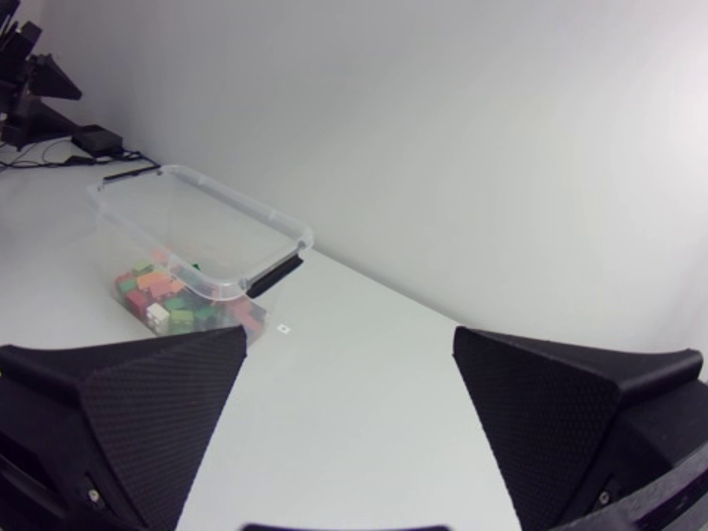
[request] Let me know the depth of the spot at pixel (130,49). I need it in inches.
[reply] 30.8
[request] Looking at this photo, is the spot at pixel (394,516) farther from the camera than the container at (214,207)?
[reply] nope
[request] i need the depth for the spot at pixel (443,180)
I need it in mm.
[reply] 609
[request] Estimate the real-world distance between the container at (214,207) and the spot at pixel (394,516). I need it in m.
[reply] 0.481
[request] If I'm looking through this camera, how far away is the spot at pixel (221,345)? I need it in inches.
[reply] 3.7
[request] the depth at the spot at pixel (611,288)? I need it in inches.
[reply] 21.3
